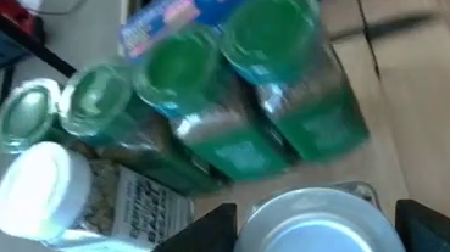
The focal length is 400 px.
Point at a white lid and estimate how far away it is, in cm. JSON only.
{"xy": [42, 195], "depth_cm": 17.0}
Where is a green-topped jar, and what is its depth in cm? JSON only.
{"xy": [106, 116], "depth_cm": 17.6}
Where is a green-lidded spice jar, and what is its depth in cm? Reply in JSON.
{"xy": [277, 49], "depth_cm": 16.0}
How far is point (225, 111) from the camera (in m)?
0.18
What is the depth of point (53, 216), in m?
0.17
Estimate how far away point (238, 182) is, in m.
0.26
